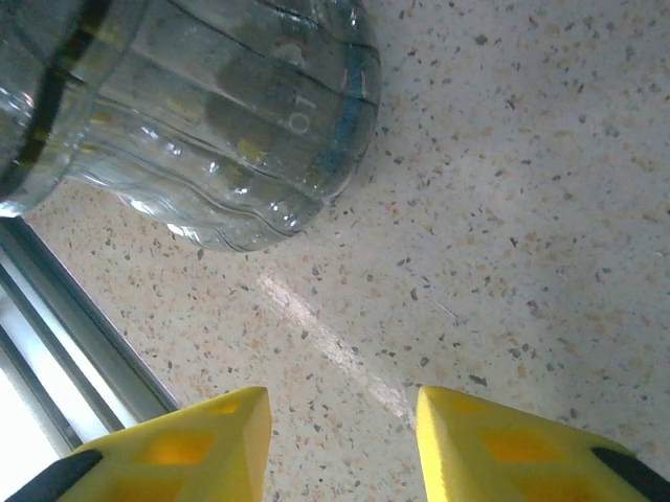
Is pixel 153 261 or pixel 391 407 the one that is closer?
pixel 391 407

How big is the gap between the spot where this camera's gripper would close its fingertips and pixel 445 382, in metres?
0.055

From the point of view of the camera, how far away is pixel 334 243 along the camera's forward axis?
0.154 metres

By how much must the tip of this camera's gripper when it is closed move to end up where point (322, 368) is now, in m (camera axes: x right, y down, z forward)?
(-0.006, 0.008, 0.062)

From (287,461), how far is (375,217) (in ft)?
0.332

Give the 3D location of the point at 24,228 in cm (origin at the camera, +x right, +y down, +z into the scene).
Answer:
(-18.7, -1.6, 24.4)

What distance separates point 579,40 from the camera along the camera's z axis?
121mm

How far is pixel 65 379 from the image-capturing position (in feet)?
0.728

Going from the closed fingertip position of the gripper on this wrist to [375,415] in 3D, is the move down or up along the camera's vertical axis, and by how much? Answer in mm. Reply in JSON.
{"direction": "down", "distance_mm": 22}

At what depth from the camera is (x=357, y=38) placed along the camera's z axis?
0.127 m

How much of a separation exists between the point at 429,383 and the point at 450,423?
0.225 feet

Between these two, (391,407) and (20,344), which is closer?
(391,407)

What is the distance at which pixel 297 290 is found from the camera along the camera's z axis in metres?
0.160

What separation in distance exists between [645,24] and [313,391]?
0.157 meters

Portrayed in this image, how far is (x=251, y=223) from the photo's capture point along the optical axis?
0.128m

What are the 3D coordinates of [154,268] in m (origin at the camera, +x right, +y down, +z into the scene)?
(-0.087, 0.006, 0.195)

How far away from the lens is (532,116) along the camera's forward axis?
0.126 meters

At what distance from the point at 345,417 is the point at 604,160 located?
0.390 feet

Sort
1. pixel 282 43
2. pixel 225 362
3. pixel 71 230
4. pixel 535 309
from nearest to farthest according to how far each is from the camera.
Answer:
pixel 282 43
pixel 535 309
pixel 225 362
pixel 71 230

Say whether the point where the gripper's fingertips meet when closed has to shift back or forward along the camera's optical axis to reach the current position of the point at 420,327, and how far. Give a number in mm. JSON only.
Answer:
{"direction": "forward", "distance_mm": 46}

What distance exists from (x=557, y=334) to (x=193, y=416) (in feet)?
0.340

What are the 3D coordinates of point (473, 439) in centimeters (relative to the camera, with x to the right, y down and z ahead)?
(2.2, 3.0, 6.6)

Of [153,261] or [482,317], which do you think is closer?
[482,317]

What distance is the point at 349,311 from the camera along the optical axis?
0.495ft

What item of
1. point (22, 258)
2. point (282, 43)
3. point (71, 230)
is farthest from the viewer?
point (22, 258)

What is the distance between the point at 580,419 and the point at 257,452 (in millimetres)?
95

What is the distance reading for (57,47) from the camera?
0.070 meters
